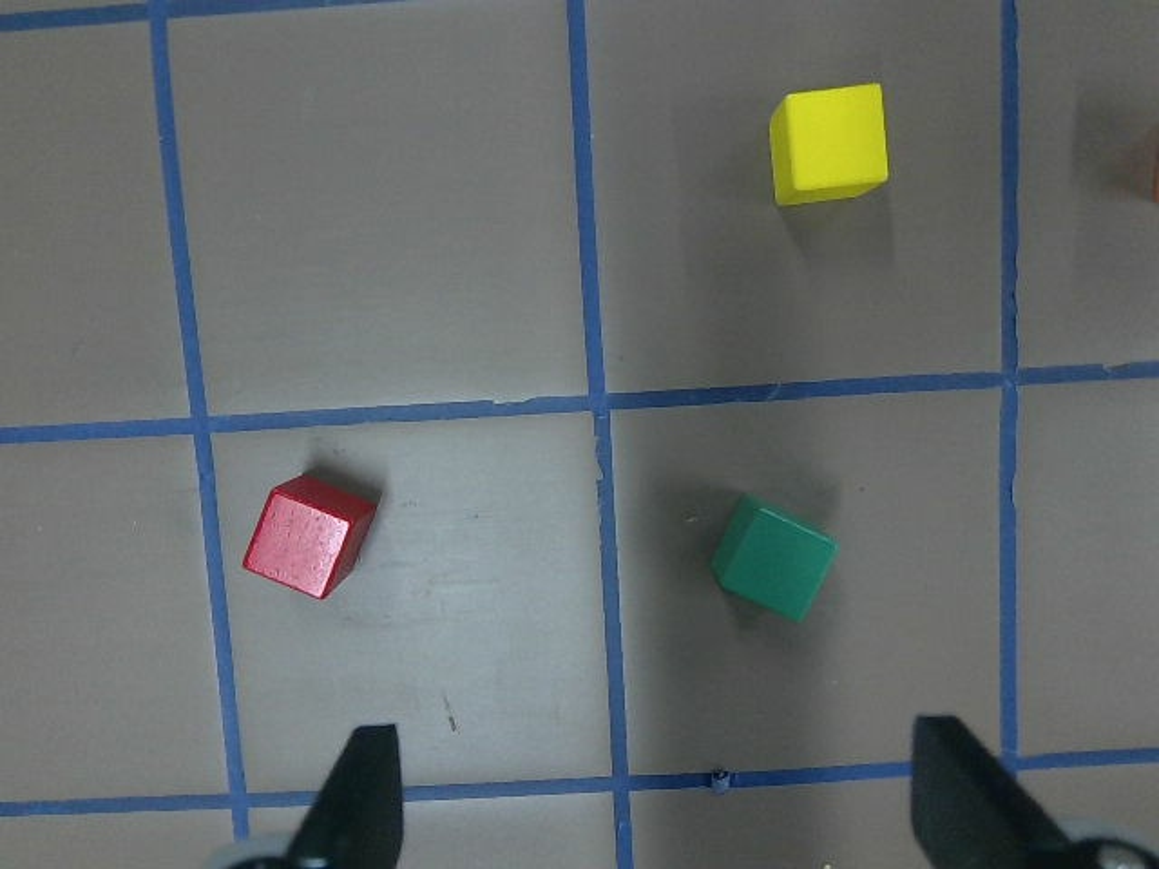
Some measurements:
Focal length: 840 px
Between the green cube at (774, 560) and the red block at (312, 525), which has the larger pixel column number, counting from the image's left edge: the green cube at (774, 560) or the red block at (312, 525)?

the green cube

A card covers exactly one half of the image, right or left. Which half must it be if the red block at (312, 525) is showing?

right

